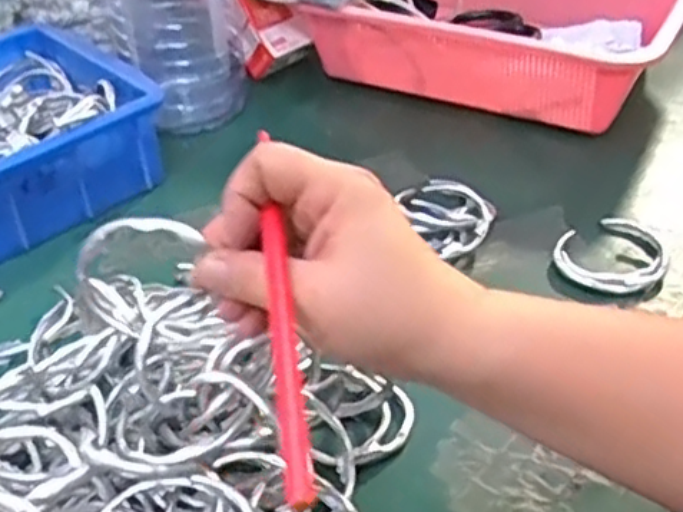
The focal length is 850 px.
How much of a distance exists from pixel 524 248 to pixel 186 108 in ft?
0.96

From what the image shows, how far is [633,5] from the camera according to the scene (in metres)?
0.73

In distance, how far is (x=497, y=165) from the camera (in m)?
0.59

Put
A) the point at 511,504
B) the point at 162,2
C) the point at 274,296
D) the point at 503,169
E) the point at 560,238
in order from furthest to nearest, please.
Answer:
the point at 162,2 > the point at 503,169 > the point at 560,238 > the point at 511,504 > the point at 274,296

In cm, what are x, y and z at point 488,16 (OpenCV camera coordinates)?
(13.1, -21.3, 74.7)

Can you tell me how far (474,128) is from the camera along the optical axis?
642 mm

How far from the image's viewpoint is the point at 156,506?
0.38 metres

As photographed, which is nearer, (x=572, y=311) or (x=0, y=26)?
(x=572, y=311)

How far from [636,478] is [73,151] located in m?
0.38

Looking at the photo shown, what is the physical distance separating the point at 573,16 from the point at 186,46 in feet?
1.18

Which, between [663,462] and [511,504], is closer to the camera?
[663,462]

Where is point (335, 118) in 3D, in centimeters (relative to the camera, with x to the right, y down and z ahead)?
(-0.5, -11.0, 67.4)

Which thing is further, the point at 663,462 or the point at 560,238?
the point at 560,238

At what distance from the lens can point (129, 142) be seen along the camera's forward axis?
56.7 cm

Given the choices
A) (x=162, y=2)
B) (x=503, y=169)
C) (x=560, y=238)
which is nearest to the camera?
(x=560, y=238)

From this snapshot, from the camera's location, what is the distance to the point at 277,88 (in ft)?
2.35

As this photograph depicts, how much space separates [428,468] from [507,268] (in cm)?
16.1

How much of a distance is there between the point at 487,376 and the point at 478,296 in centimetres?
3.1

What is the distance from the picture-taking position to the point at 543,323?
0.33 meters

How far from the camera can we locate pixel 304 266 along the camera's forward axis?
1.071 ft

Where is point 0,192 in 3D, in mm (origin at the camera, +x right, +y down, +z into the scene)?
(-209, -39, 517)

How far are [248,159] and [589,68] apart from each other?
1.085ft

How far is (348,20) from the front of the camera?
642 millimetres
